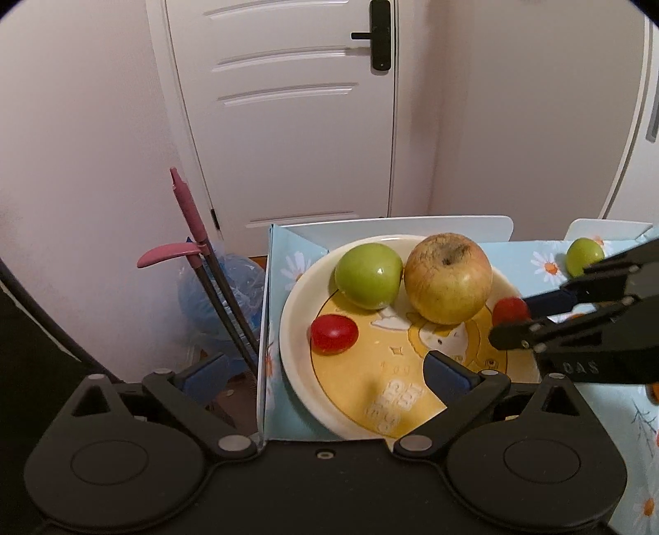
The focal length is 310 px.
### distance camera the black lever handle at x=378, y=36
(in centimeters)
It's 75.6 centimeters away.

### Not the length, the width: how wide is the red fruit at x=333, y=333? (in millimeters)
About 36 millimeters.

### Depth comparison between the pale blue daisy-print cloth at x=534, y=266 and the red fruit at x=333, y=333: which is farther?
The pale blue daisy-print cloth lies farther out.

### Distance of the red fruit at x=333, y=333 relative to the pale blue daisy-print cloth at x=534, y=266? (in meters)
Roughly 0.253 meters in a straight line.

